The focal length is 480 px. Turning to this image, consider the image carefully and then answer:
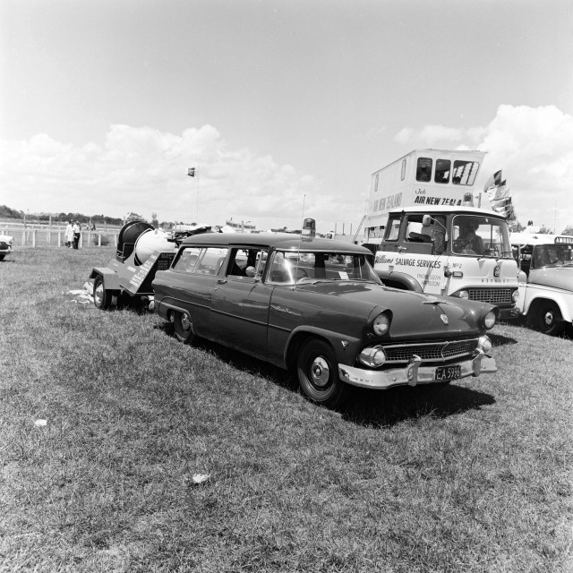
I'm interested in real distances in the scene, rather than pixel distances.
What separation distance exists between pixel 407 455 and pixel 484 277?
4712 mm

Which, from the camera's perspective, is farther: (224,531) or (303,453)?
(303,453)

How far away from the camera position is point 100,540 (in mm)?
2529

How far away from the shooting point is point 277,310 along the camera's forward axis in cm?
498

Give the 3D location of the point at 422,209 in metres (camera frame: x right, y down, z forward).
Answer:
(2.32, -1.32, 8.20)

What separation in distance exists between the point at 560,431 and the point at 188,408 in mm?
3339

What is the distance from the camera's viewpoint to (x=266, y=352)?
201 inches

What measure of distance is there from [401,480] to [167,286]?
15.6 feet

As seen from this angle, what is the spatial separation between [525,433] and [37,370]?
491 centimetres

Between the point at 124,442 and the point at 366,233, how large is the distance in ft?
42.1

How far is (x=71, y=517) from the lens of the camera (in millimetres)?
2693

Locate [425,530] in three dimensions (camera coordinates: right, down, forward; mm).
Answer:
(788, 1380, 2715)

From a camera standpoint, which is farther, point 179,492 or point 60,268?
point 60,268

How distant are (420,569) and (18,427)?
314cm

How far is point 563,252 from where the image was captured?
9.56 m

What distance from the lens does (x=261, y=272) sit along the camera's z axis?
542cm

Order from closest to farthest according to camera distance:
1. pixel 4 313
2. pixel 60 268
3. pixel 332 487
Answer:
1. pixel 332 487
2. pixel 4 313
3. pixel 60 268

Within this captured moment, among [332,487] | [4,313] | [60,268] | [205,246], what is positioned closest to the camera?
[332,487]

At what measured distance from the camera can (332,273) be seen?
5.45 meters

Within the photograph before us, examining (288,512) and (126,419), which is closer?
(288,512)

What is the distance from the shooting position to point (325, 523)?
2.75m

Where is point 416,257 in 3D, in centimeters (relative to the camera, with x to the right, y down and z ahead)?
(216, -48, 797)

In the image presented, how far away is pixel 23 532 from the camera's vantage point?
102 inches
